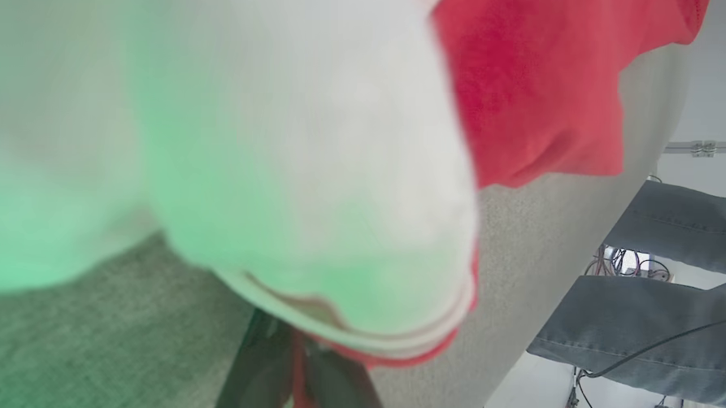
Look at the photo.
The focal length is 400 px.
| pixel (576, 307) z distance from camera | 80.1 centimetres |
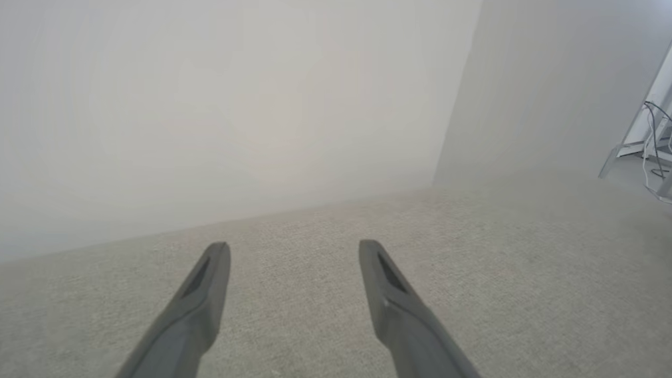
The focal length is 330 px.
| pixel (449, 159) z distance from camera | 74.6 centimetres |
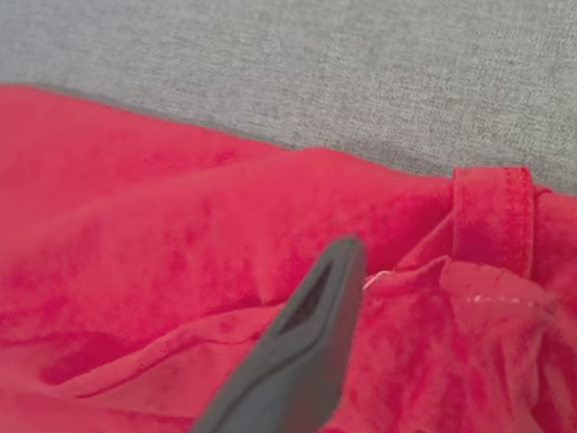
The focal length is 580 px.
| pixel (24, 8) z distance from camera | 25.9 centimetres |
